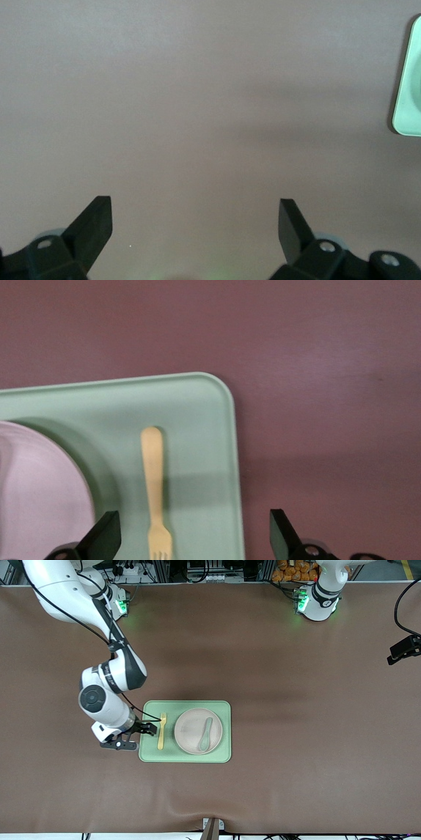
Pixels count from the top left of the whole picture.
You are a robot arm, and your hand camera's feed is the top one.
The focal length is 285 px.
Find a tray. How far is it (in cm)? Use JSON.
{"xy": [413, 74], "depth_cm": 61.2}
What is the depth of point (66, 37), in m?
0.584
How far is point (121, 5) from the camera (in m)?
0.576
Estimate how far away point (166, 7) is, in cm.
57.9
